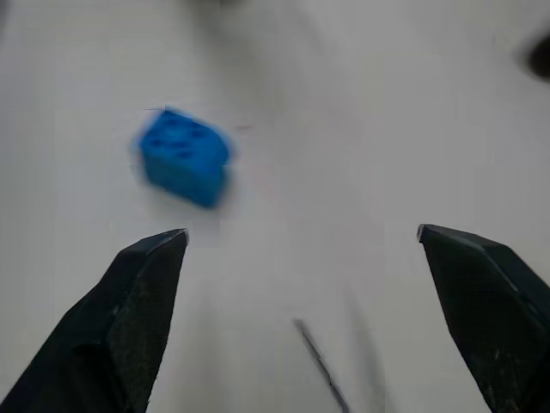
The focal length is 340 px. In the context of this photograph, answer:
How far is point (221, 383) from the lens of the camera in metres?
0.136

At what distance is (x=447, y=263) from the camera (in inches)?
3.46

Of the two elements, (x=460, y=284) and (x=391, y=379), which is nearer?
(x=460, y=284)

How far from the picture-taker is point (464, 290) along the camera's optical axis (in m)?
0.079

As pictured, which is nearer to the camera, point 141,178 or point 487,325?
point 487,325

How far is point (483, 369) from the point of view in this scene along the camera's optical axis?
2.84 inches

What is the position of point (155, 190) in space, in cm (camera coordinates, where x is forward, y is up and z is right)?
(20.7, 1.0, -7.0)

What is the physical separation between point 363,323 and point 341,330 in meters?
0.015

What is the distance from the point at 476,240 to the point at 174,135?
0.155 m

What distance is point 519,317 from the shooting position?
6.2 cm

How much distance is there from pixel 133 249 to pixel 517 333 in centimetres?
8.2

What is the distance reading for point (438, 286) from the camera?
0.303ft

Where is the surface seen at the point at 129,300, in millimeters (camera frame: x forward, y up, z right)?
(64, -18, -27)

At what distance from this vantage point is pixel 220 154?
19.2 cm

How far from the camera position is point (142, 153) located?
181mm

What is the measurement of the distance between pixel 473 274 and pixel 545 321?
18 mm

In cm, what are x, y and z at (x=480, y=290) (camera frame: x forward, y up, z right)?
(7.3, -1.8, 4.6)

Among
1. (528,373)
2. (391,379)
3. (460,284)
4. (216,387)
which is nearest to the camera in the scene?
(528,373)

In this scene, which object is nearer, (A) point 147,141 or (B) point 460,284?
(B) point 460,284

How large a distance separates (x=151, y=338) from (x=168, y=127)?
13.8 cm

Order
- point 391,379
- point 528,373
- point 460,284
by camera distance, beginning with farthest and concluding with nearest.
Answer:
point 391,379 → point 460,284 → point 528,373

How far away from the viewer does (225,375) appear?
0.452 ft
